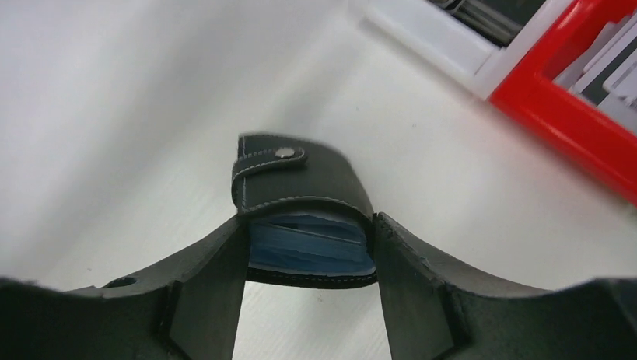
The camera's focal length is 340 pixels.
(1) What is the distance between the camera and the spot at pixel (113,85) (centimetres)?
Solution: Around 27.5 cm
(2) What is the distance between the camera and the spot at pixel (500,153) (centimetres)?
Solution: Around 23.5 cm
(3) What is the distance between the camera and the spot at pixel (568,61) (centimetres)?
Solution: Around 21.7 cm
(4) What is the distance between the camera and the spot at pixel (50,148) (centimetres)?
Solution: Around 26.6 cm
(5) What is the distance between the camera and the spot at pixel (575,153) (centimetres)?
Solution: Around 20.4 cm
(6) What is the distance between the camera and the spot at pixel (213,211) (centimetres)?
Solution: Around 24.3 cm
